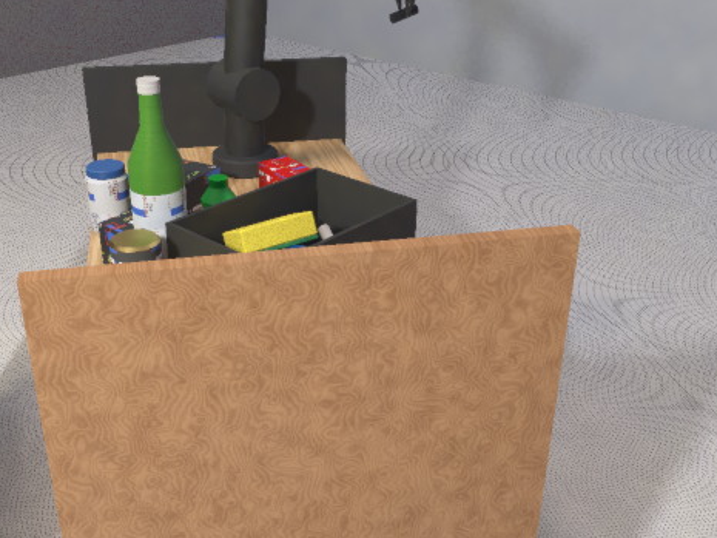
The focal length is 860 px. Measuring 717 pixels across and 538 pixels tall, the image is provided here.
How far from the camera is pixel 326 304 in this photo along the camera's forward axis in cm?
82.9

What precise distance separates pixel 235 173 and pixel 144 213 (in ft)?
1.541

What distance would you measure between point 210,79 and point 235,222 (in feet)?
1.568

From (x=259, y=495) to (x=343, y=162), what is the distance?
941mm

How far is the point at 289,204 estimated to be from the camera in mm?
1334

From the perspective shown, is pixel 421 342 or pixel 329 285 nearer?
pixel 329 285

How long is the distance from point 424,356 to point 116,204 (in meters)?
0.702

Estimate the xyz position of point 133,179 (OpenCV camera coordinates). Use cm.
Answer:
(-30.7, -12.2, 116.9)

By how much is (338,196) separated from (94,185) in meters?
0.388

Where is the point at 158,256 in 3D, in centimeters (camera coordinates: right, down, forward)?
(-26.0, -1.6, 111.3)

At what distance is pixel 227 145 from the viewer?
1.657 metres

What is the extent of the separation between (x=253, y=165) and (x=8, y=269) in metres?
1.341

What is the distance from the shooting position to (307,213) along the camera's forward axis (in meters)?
1.201

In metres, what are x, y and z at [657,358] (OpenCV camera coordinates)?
(0.774, 0.231, 2.250)

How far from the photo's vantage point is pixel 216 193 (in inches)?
52.37

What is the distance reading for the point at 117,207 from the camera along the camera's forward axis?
1385mm

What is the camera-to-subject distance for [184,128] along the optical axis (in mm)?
1780

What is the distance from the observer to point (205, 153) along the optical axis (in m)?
1.772

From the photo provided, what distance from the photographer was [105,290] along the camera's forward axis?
769mm
